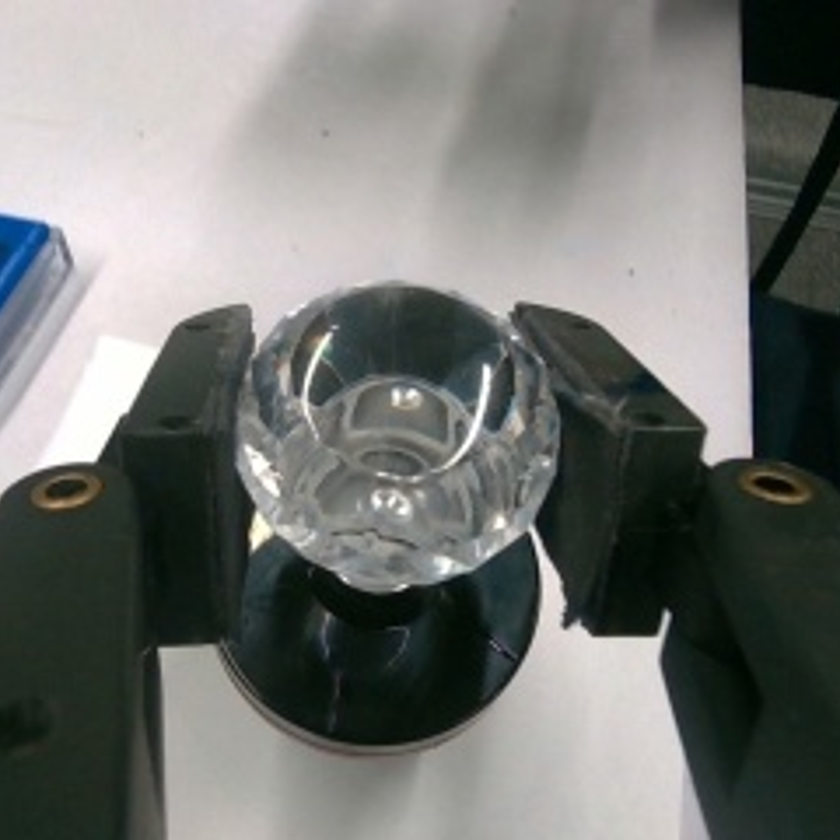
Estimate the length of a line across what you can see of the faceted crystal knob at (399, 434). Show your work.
Real span ≈ 3.8 cm
Opposite edges: (399, 285), (399, 586)
Span in the image = 586 − 285 = 301 px
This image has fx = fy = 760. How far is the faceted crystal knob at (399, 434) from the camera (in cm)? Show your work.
Distance from the camera = focal length × real span / span in the image = 760 × 3.8 / 301 = 9.6 cm
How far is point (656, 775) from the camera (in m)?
0.145
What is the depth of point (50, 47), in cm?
26.5
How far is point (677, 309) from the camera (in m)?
0.206
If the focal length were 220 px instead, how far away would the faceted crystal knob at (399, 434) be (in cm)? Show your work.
Distance from the camera = focal length × real span / span in the image = 220 × 3.8 / 301 = 2.8 cm
